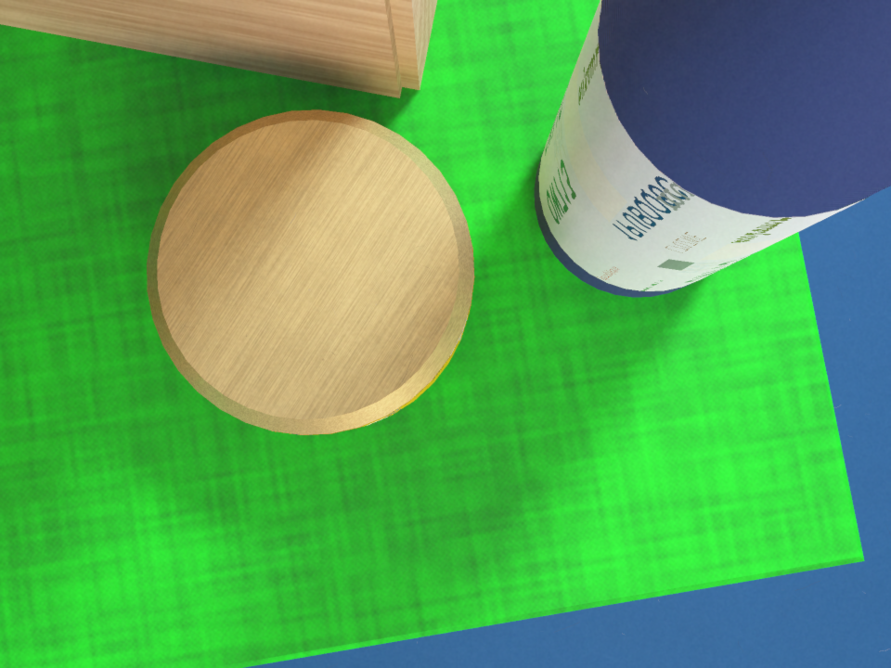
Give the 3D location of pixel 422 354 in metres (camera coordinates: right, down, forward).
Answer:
(-0.006, 0.005, 0.228)

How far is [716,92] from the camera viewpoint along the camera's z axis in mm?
124

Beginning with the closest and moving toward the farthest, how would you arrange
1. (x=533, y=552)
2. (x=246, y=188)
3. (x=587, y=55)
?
(x=587, y=55) → (x=246, y=188) → (x=533, y=552)

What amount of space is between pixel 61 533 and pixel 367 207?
0.428 ft

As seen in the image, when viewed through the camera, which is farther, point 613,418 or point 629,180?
point 613,418

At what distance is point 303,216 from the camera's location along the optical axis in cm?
23.1

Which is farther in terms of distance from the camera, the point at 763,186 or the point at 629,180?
the point at 629,180

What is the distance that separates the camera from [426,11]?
0.25 m

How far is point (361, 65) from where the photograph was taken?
24.8 cm

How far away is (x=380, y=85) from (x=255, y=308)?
79 mm

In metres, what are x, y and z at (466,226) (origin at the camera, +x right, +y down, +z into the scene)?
(0.005, -0.028, 0.234)

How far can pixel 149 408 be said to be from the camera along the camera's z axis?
0.860 ft

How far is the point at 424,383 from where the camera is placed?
0.757 feet

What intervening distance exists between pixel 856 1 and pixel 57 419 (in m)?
0.23

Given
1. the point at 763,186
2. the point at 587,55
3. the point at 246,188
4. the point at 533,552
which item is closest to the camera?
the point at 763,186

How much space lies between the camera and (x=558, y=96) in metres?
0.27

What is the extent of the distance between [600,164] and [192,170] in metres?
0.11

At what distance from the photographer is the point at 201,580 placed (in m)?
0.26

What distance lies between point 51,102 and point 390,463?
0.483 feet

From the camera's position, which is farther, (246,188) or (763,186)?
(246,188)

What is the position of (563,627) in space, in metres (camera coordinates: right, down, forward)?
(0.127, 0.316, 0.970)

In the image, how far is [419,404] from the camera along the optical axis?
0.26m

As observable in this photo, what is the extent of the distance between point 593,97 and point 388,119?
0.12 meters
